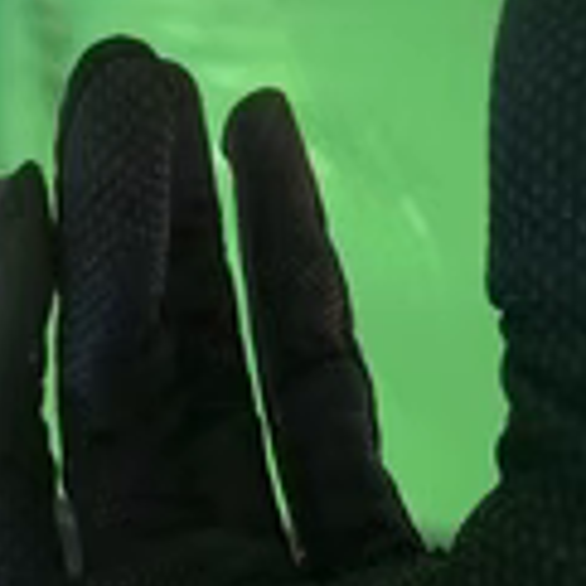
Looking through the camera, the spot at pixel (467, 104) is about 1.197 metres away.
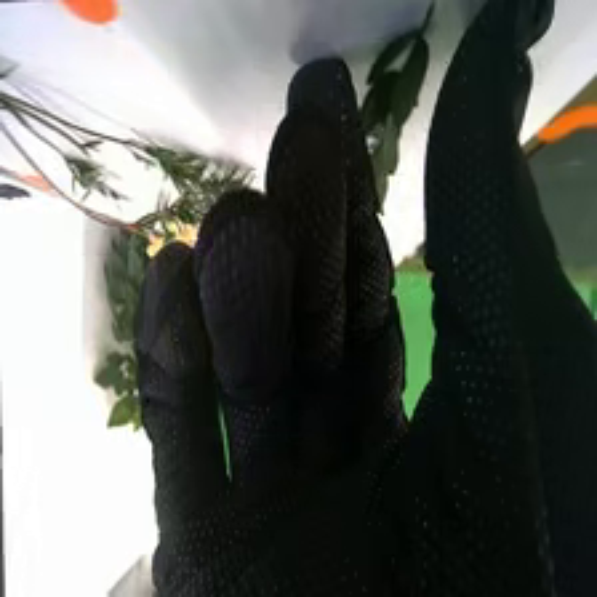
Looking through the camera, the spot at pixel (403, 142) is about 0.145 metres away.
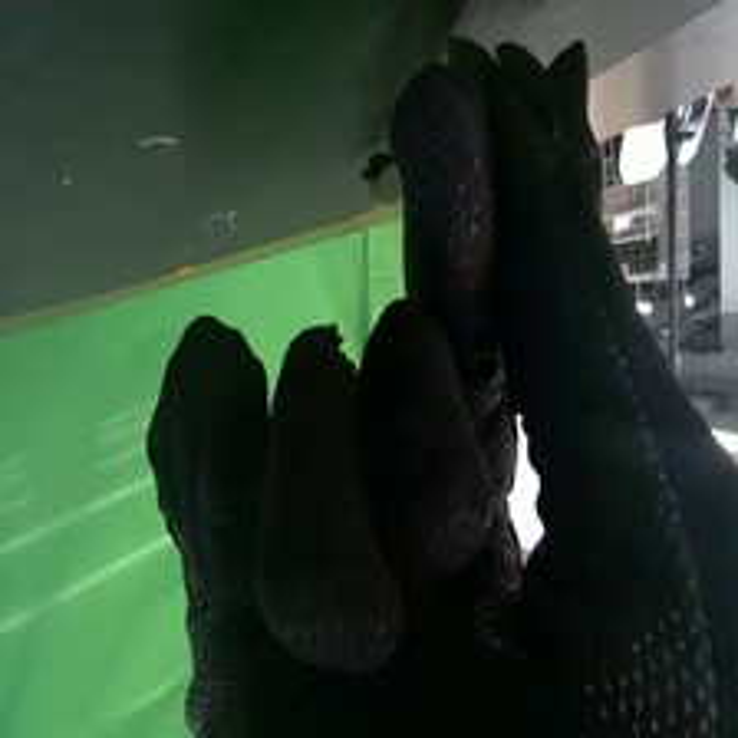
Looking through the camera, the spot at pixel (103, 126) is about 0.081 metres away.
